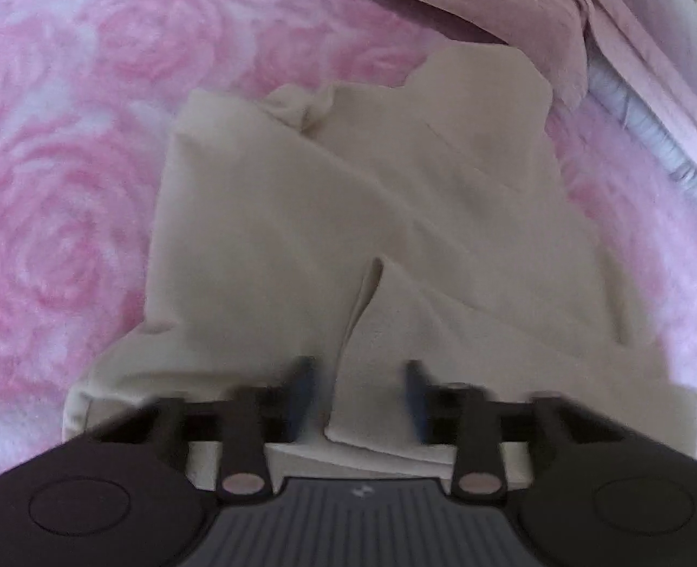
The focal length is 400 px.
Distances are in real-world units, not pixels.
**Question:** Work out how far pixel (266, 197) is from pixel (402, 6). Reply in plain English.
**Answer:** It's about 25.0 centimetres.

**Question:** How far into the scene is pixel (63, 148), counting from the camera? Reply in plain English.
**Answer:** Somewhere near 15.6 centimetres.

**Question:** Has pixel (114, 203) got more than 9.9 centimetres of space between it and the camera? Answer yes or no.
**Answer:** Yes

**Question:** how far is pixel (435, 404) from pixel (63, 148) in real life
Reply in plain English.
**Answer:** Somewhere around 20.0 centimetres.

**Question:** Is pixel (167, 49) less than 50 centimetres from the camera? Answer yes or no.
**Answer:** Yes

